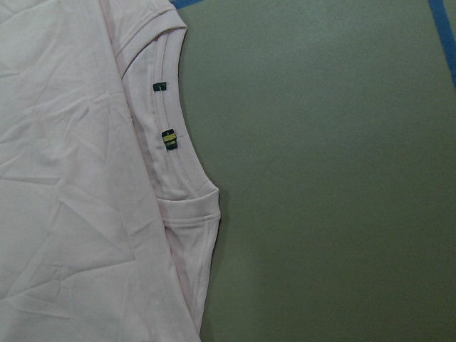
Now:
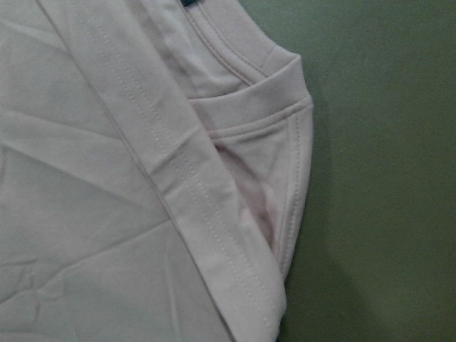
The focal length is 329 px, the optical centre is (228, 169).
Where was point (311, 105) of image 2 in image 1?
[218, 217]
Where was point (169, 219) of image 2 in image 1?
[134, 260]
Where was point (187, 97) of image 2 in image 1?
[157, 198]
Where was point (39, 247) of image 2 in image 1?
[66, 259]
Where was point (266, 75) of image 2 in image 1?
[199, 196]
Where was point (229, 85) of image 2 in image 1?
[181, 195]
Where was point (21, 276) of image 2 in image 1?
[54, 271]
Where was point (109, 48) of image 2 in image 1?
[124, 163]
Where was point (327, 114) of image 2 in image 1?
[227, 224]
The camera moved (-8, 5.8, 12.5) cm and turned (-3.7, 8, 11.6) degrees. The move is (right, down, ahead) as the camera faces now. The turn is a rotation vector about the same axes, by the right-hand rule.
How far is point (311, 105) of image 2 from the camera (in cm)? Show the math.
Same point in image 1: (218, 217)
Lens distortion: small
With the camera's turn undone = (218, 217) rotated by (3.7, -8, -11.6) degrees = (180, 202)
Disparity in x = 180 - 311 = -131 px
Pixels from centre = 180 - 228 = -48 px
Depth = (focal length × move right - pixels from centre × move ahead) / disparity = (329 × (-8) - (-48) × 12.5) / (-131) = (-2632 - (-600)) / (-131) = -2032 / (-131) = 15.5 cm
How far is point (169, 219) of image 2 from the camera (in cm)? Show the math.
Same point in image 1: (134, 260)
Lens distortion: small
With the camera's turn undone = (134, 260) rotated by (3.7, -8, -11.6) degrees = (104, 263)
Disparity in x = 104 - 169 = -65 px
Pixels from centre = 104 - 228 = -124 px
Depth = (focal length × move right - pixels from centre × move ahead) / disparity = (329 × (-8) - (-124) × 12.5) / (-65) = (-2632 - (-1550)) / (-65) = -1082 / (-65) = 16.6 cm
